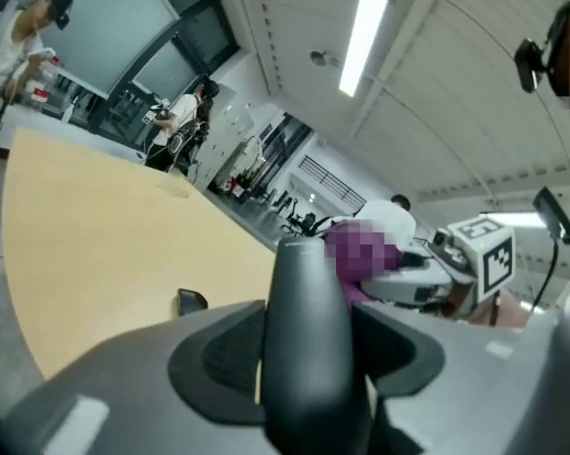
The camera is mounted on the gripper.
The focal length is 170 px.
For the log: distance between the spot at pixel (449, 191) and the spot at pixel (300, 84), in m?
3.053 meters

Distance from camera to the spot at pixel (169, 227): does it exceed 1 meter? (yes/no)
No

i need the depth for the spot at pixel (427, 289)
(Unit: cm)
13.8 centimeters

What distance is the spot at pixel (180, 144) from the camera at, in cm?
124.0 centimeters

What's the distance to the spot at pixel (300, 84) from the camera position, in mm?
2316 millimeters

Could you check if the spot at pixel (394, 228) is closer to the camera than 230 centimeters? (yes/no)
Yes

